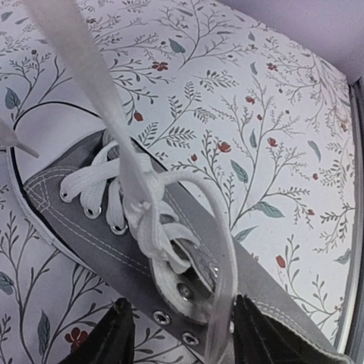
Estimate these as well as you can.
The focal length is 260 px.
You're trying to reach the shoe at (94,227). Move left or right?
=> left
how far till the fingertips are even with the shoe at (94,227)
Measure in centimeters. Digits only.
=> 3.7
